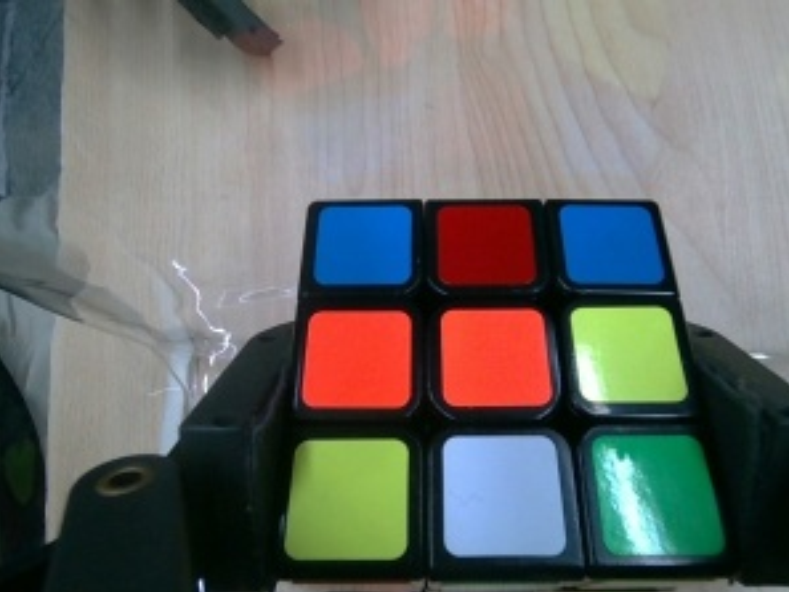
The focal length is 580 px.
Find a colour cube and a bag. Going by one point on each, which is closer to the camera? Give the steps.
Colour cube: at (503, 391), depth ≈ 8.1 cm
Bag: at (120, 311), depth ≈ 22.6 cm
Compare the depths: 8.1 < 22.6
Closer to the camera: colour cube
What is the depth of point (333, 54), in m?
0.244
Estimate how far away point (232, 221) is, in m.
0.231
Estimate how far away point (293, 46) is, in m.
0.246
